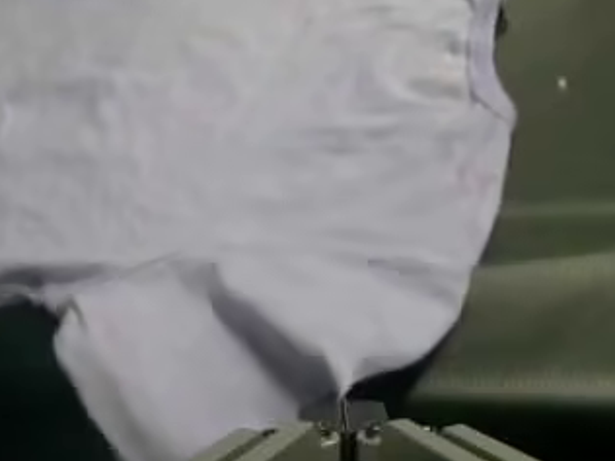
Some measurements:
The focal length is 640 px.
The depth of the point at [382, 113] is 385mm.
The distance from the camera to the T-shirt @ [191, 142] is 396mm.
Checking the point at [320, 49] against the point at [487, 308], the one with less depth is the point at [487, 308].
The point at [240, 323] has a depth from the camera of 272mm.
Out of the point at [446, 90] and the point at [53, 378], the one further from the camera is the point at [446, 90].
Going straight from the point at [53, 378] to the T-shirt @ [191, 142] covers 161mm.
The point at [516, 55] lies at roughly 421mm from the camera.
